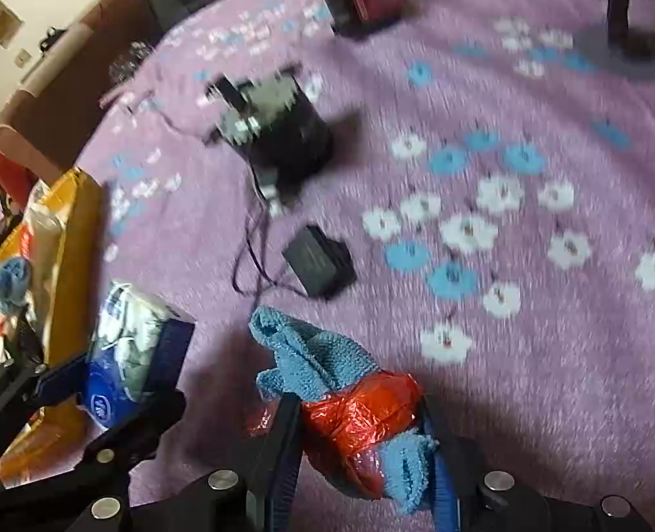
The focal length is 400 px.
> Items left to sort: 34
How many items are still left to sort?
There are 34 items left to sort.
> Of the blue cloth at (310, 355) and the point at (448, 85), which is a longer way from the camera?
the point at (448, 85)
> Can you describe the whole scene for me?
A black gripper is at the bottom of the view, with a blue cloth and a shiny red wrapper between its jaws. Beyond it, a purple fabric with white and blue flowers holds a small black box and a dark round device with thin cables. A yellow container with assorted items and a blue and white packet are on the left.
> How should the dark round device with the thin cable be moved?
Lift it gently by its body and keep the cable slack so it doesn't get pulled or snagged.
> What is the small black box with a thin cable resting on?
the purple flowered fabric
> How far off is the blue cloth at (310, 355) from the point at (130, 336)?
about 0.095 m
